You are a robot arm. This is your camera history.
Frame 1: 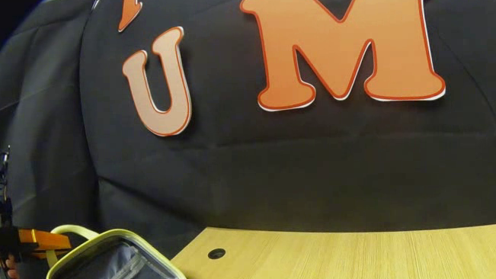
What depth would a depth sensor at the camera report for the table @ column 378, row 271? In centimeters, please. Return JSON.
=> {"answer_cm": 40.0}
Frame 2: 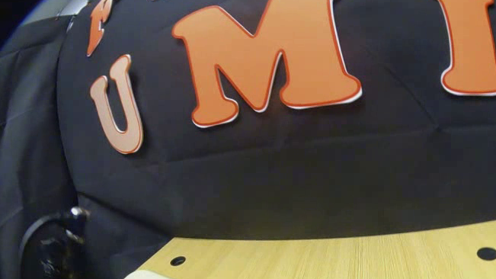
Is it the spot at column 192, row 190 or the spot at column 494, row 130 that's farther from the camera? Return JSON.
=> {"answer": "spot at column 192, row 190"}
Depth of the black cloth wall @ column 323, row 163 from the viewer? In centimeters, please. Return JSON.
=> {"answer_cm": 49.4}
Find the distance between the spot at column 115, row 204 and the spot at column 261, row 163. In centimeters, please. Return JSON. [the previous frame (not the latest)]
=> {"answer_cm": 54.7}
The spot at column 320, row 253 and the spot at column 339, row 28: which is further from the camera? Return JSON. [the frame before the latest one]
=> {"answer": "spot at column 320, row 253"}
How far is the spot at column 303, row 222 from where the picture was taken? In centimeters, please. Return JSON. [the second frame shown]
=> {"answer_cm": 57.0}
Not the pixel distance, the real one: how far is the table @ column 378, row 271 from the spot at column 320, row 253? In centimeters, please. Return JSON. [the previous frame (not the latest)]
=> {"answer_cm": 15.5}
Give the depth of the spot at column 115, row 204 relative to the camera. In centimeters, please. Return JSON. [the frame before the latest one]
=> {"answer_cm": 75.2}
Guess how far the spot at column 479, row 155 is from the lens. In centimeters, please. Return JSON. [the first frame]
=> {"answer_cm": 35.4}
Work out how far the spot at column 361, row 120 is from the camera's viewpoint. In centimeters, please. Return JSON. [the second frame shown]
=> {"answer_cm": 43.5}
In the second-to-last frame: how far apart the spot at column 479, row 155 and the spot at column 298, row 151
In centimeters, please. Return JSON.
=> {"answer_cm": 39.2}
